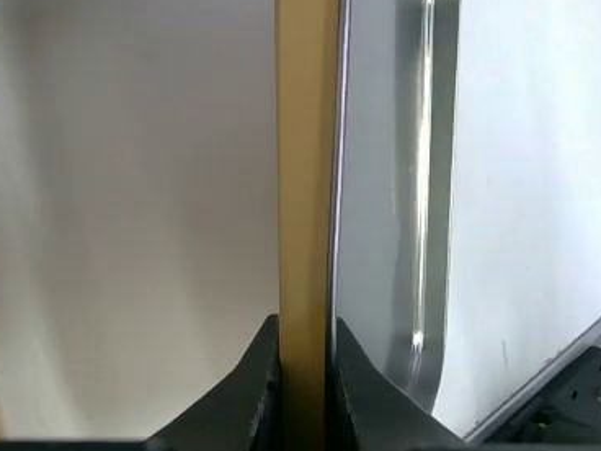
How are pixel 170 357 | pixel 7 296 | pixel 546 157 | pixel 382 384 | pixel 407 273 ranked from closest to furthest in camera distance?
pixel 382 384
pixel 7 296
pixel 170 357
pixel 407 273
pixel 546 157

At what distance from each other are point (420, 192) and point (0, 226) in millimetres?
160

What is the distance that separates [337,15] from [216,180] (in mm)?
150

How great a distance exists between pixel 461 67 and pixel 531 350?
189 mm

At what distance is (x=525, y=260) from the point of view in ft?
1.276

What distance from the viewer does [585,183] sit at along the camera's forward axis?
1.401ft

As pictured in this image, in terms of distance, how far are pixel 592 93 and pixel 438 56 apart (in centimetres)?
20.8

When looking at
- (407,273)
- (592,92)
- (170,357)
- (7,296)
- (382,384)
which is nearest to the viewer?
(382,384)

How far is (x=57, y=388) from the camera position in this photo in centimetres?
21.4

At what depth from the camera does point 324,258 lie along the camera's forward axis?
10.7 cm

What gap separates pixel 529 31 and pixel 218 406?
0.341 metres

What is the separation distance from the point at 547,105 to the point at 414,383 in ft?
0.683

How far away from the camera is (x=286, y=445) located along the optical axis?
4.34 inches

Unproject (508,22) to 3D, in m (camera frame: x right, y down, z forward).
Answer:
(0.115, -0.112, 0.355)

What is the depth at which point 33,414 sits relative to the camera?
0.687 feet

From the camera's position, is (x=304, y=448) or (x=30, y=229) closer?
(x=304, y=448)

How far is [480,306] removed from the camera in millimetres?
363

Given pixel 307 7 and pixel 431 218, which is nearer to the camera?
pixel 307 7

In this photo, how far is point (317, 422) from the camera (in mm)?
109

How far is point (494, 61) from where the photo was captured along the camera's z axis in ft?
1.147

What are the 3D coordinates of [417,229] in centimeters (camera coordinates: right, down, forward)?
(5.0, 0.2, 27.2)

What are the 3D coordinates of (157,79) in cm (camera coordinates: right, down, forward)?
(-5.0, -5.1, 22.7)

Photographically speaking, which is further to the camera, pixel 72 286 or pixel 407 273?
pixel 407 273
